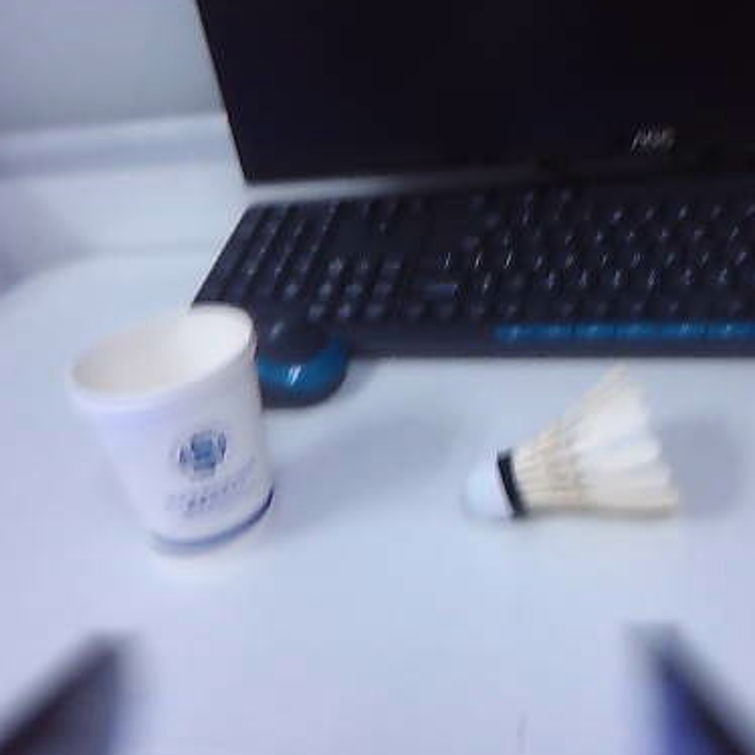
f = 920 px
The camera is 264 millimeters above the tabletop.
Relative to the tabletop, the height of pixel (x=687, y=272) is 34 millimeters.
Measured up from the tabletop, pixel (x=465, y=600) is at 0 millimeters.
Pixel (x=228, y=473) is 47 millimeters above the tabletop.
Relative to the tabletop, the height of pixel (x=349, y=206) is 54 millimeters.
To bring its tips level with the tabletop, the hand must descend 191 millimeters.
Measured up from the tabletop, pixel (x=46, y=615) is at 0 millimeters.
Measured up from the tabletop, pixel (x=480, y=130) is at 104 millimeters.
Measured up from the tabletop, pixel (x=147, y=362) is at 86 millimeters.
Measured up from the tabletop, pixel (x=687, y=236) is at 42 millimeters.
